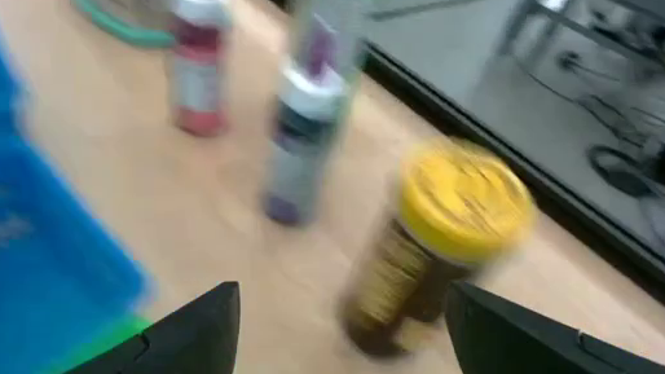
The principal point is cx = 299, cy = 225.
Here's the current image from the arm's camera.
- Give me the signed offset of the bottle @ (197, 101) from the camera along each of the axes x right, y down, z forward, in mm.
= (-71, -86, 281)
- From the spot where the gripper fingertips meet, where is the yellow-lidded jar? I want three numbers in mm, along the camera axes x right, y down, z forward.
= (44, -23, 31)
